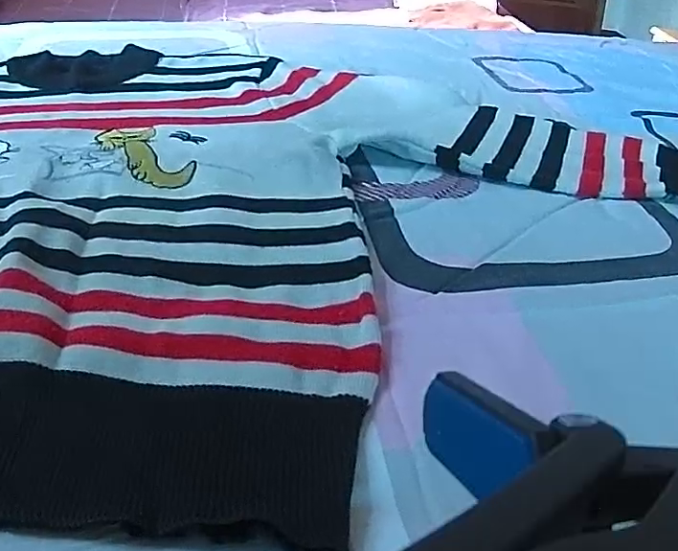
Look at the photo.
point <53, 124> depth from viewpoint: 56 cm.
